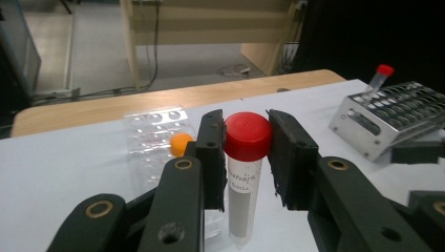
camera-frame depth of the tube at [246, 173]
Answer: 0.105 m
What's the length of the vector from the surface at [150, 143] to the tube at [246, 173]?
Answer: 0.181 m
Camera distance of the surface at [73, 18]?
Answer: 2.550 m
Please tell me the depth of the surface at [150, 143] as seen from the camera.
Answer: 0.260 m
